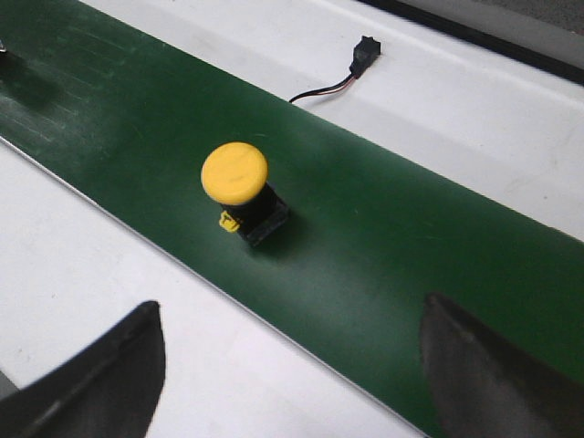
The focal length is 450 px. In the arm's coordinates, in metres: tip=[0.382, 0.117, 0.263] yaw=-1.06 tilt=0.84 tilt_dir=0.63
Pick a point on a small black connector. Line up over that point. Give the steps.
Small black connector: pixel (366, 52)
Spot straight below the gripper: (342, 400)
Offset right in the picture ≈ 0.043 m
Offset up in the picture ≈ 0.304 m
Picture right, in the arm's axes = (cos(yaw), sin(yaw)) = (cos(-1.06), sin(-1.06)) = (0.489, -0.872)
Picture up, in the arm's axes = (-sin(yaw), cos(yaw)) = (0.872, 0.489)
Move = offset right * picture right + offset up * picture up = 0.043 * (0.489, -0.872) + 0.304 * (0.872, 0.489) = (0.286, 0.111) m
Target = tip + move = (0.382, 0.117) + (0.286, 0.111) = (0.668, 0.228) m
Distance to move = sqrt(0.286^2 + 0.111^2) = 0.307 m
Lined up before moving (within 0.02 m)? 0.307 >= 0.02, so no
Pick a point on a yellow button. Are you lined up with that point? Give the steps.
Yellow button: pixel (234, 173)
Spot straight below the gripper: (342, 400)
Offset right in the picture ≈ -0.047 m
Offset up in the picture ≈ 0.108 m
Picture right, in the arm's axes = (cos(yaw), sin(yaw)) = (cos(-1.06), sin(-1.06)) = (0.489, -0.872)
Picture up, in the arm's axes = (-sin(yaw), cos(yaw)) = (0.872, 0.489)
Move = offset right * picture right + offset up * picture up = -0.047 * (0.489, -0.872) + 0.108 * (0.872, 0.489) = (0.071, 0.094) m
Target = tip + move = (0.382, 0.117) + (0.071, 0.094) = (0.453, 0.211) m
Distance to move = sqrt(0.071^2 + 0.094^2) = 0.118 m
Lined up (within 0.02 m)? 0.118 >= 0.02, so no
